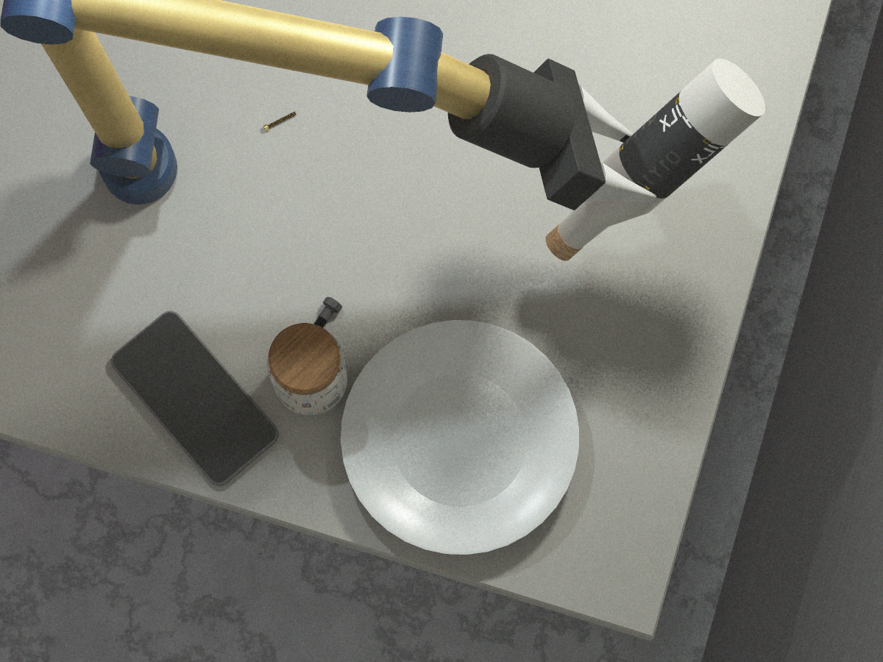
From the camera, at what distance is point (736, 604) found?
2335mm

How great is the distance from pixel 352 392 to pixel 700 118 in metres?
0.400

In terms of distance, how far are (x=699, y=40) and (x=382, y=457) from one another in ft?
1.652

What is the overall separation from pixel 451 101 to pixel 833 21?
1.378 m

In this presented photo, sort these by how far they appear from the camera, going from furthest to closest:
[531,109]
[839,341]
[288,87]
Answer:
[839,341], [288,87], [531,109]

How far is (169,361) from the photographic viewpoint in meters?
1.742

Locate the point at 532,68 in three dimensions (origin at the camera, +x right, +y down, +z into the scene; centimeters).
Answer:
(8.6, -25.0, 182.0)

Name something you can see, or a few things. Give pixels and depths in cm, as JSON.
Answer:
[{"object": "bottle", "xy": [668, 150], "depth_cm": 159.5}, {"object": "bolt", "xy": [327, 311], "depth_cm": 174.9}]

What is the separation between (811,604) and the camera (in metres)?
1.786

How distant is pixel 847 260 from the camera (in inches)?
89.52

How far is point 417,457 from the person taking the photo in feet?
5.661

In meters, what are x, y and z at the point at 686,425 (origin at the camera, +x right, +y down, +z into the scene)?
(0.222, 0.086, 1.738)

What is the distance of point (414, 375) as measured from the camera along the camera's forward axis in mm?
1740

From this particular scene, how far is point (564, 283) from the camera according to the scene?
1769mm

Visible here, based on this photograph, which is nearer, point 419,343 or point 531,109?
point 531,109

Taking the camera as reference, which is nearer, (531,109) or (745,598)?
(531,109)

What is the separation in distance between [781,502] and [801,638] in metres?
0.439

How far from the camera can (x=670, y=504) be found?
1.720 metres
